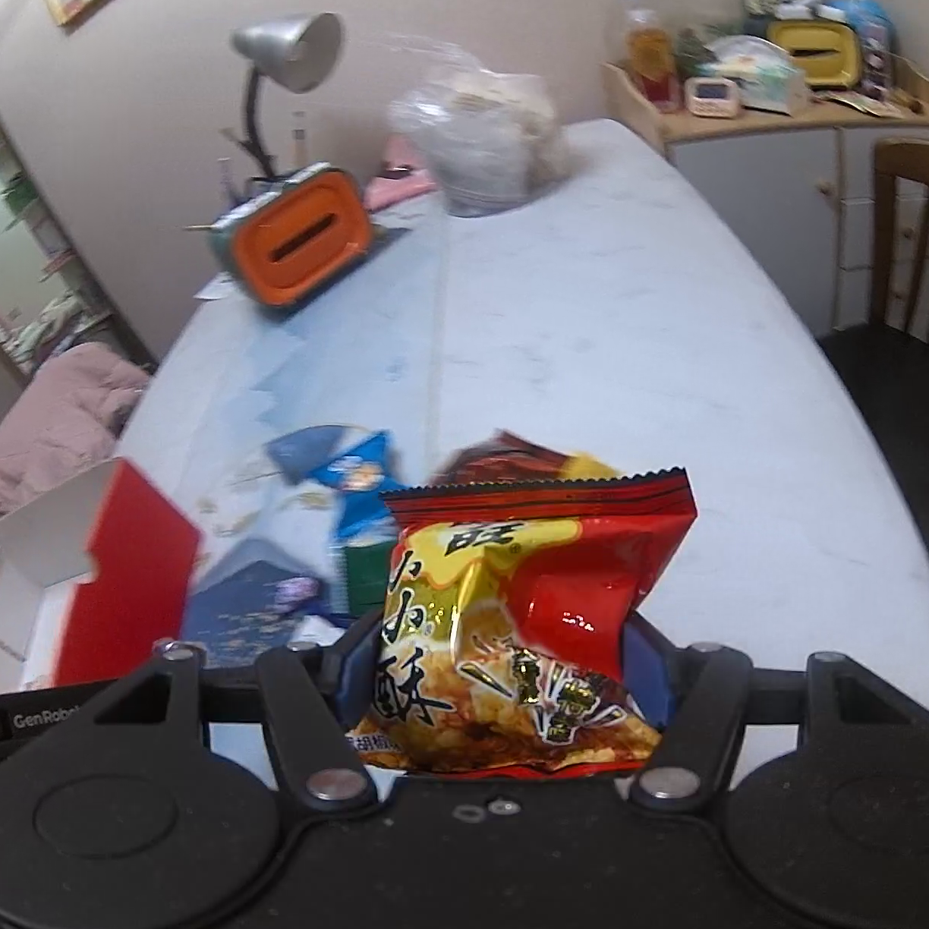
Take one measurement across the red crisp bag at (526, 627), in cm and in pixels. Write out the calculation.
Physical span ≈ 6.2 cm
Edges: (525, 482), (528, 764)
Span in the image = √((528 - 525)² + (764 - 482)²) = 282 px
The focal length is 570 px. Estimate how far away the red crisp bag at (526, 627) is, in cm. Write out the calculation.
Distance from the camera = focal length · physical span / span in the image = 570 · 6.2 / 282 = 12.5 cm
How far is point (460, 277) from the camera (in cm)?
58.8
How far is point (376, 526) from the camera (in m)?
0.367
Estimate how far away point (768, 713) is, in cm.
8.4
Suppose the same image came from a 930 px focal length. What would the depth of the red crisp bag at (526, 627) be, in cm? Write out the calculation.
Distance from the camera = focal length · physical span / span in the image = 930 · 6.2 / 282 = 20.4 cm
